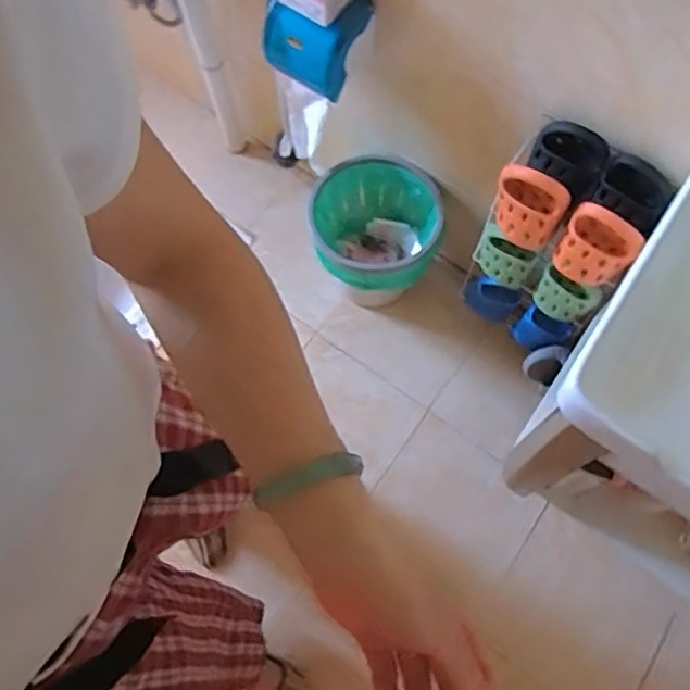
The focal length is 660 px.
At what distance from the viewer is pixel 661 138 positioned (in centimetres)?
85.6

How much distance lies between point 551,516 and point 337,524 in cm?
101.9

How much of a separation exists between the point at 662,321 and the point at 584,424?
0.815 feet

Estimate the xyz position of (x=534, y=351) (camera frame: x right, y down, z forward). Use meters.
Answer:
(0.365, 0.011, 1.266)

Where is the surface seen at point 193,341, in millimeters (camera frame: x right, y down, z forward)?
(-87, -3, 393)

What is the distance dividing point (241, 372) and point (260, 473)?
0.196ft

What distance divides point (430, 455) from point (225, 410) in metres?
1.041

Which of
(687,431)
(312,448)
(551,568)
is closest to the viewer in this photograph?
(312,448)

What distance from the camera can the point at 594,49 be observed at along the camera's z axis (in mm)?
829

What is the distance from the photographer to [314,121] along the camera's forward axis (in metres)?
1.207

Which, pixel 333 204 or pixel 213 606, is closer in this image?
pixel 213 606

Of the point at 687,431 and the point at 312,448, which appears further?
the point at 687,431

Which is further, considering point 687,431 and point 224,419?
point 687,431

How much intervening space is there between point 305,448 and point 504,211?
70.7 centimetres

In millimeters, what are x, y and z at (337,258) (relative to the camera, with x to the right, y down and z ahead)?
(-13, -162, 1224)

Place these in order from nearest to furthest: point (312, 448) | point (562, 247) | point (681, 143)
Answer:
point (312, 448) → point (681, 143) → point (562, 247)

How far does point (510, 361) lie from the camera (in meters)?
1.365

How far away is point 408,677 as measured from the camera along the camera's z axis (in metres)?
0.433

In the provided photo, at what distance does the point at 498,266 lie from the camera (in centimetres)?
115.0

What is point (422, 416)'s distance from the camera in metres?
1.409

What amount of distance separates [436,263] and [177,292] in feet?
3.767

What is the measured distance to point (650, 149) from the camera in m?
0.876

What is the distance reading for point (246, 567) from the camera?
1.289 m
